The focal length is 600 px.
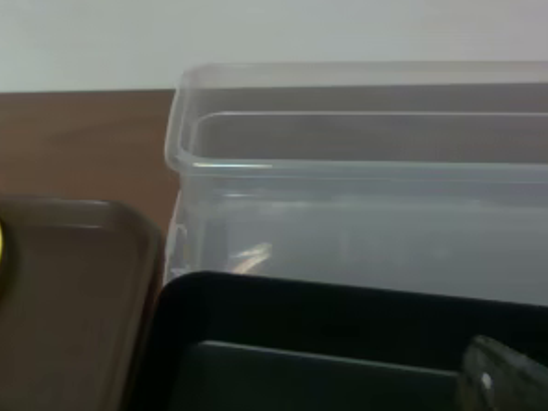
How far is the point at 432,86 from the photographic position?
1.303ft

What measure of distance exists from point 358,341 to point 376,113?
15.3 centimetres

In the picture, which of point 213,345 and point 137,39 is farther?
point 137,39

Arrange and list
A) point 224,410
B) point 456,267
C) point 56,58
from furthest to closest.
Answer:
1. point 56,58
2. point 456,267
3. point 224,410

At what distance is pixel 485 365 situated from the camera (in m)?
0.096

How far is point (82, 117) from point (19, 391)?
0.319m

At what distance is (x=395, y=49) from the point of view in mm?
609

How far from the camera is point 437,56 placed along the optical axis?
0.618 m

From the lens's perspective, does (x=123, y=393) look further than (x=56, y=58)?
No

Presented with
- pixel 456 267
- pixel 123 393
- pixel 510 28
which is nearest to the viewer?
pixel 123 393

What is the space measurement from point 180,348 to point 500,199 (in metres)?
0.227

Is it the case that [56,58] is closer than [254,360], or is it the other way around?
[254,360]

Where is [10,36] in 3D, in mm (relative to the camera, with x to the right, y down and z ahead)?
(-261, -169, 554)

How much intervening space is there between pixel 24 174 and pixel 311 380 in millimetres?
282

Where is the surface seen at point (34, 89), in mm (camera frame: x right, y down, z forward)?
(-248, -120, 586)

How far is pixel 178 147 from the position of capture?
31.7 centimetres

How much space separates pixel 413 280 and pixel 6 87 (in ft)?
1.466

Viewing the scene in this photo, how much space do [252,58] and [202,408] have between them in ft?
1.283

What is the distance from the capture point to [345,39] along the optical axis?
23.55 inches

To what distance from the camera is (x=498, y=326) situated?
0.311m

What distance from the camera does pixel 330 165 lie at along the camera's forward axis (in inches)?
15.44

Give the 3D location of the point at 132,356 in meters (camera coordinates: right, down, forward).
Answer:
(-0.068, 0.073, 0.286)

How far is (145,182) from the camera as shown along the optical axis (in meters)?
0.457
